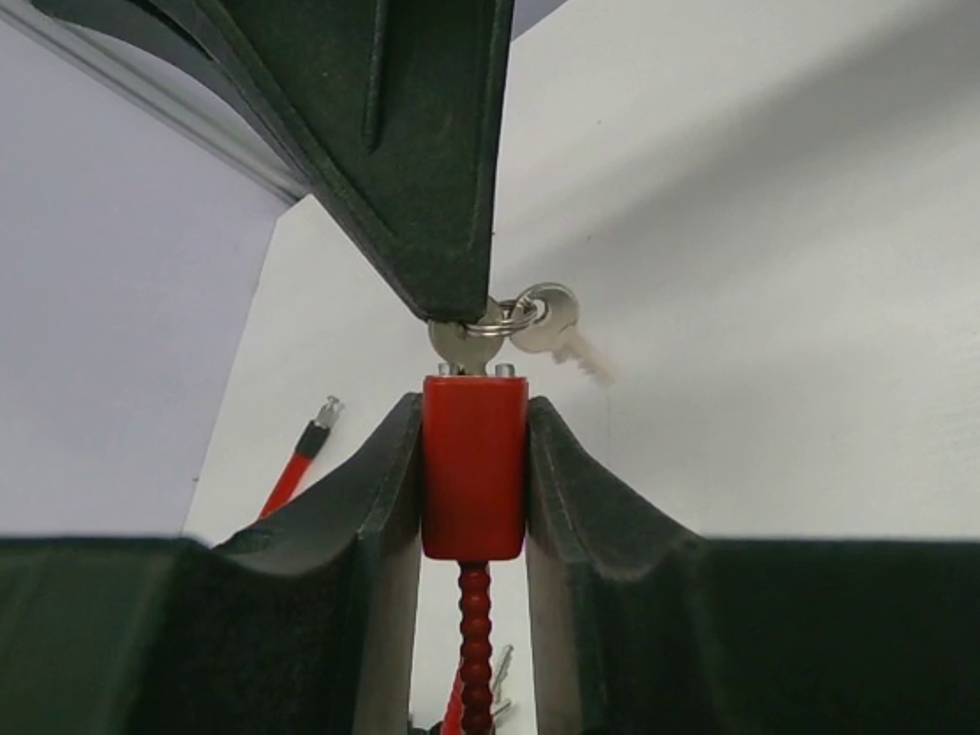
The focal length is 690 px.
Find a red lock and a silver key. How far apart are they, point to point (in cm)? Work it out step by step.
Red lock: at (475, 416), depth ≈ 11.2 cm
Silver key: at (466, 351), depth ≈ 12.4 cm
Difference across the image ≈ 1.0 cm
Depth difference = 12.4 − 11.2 = 1.2 cm
Total distance = √(difference across the image² + depth difference²) = √(1.0² + 1.2²) = 1.6 cm
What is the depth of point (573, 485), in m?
0.095
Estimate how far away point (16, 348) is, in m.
0.559
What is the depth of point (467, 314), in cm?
12.2
